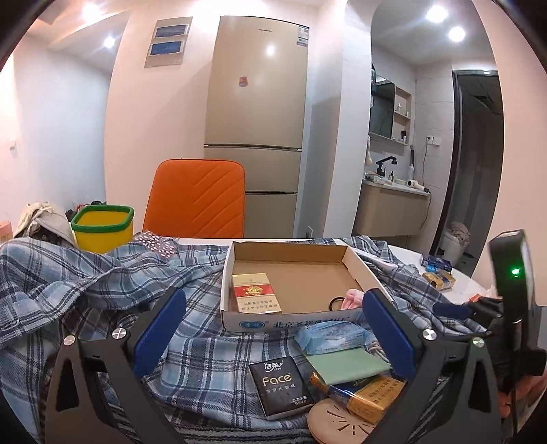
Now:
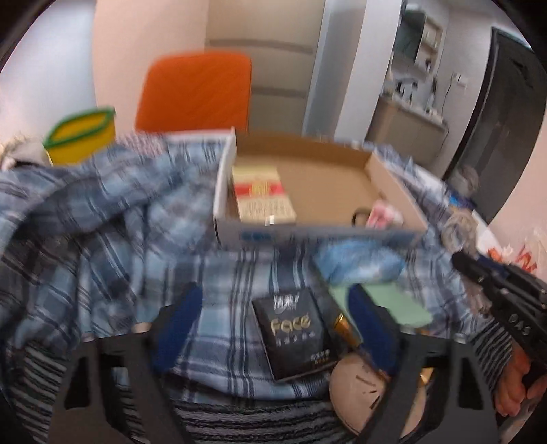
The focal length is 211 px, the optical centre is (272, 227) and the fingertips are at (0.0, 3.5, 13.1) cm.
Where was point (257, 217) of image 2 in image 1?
[252, 310]
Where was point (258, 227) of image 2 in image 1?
[253, 316]
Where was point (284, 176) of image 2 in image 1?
[272, 279]
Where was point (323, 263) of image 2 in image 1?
[302, 340]
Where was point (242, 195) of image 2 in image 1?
[241, 296]
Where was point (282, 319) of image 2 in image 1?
[271, 376]
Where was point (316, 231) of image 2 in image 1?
[296, 318]
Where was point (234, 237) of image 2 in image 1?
[235, 325]
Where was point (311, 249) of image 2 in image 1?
[293, 332]
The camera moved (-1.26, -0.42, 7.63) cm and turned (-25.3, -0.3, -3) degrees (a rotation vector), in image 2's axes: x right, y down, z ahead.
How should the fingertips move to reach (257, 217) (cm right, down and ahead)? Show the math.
In image 1: (252, 310)
Lens distortion: small
Without the rotation = (252, 310) rotated by (25.3, 0.3, 3) degrees = (253, 212)
Shift in y = 212 − 217 = -5 px, too small to triangulate
Estimated depth ≈ 19.7 cm
Right of the camera = (x − centre x) × depth ÷ focal length = (257 − 272) × 19.7 ÷ 211 = -1.4 cm
Down from the camera = (y − centre y) × depth ÷ focal length = (217 − 227) × 19.7 ÷ 211 = -0.9 cm
From the fingertips = (right, down, depth) − fingertips = (-1.4, -0.9, 19.7) − (0.0, 3.5, 13.1) = (-1.4, -4.4, 6.6) cm
Is that point where the fingertips would close? no
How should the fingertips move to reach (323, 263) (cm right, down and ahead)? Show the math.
In image 1: (302, 340)
Lens distortion: significant, but it mostly cancels in the depth
Without the rotation = (302, 340) rotated by (25.3, 0.3, 3) degrees = (297, 239)
Shift in x = 297 − 323 = -26 px
Pixels from centre = 297 − 272 = 25 px
Depth = (focal length × move right − pixels from centre × move ahead) ÷ shift = (211 × (-1.26) − 25 × 7.63) ÷ (-26) = (-265.86 − 190.75) ÷ (-26) = -456.61 ÷ (-26) = 17.6 cm
Right of the camera ≈ 4.4 cm
Down from the camera ≈ 3.1 cm
From the fingertips = (right, down, depth) − fingertips = (4.4, 3.1, 17.6) − (0.0, 3.5, 13.1) = (4.4, -0.4, 4.5) cm
Is that point where the fingertips would close? no
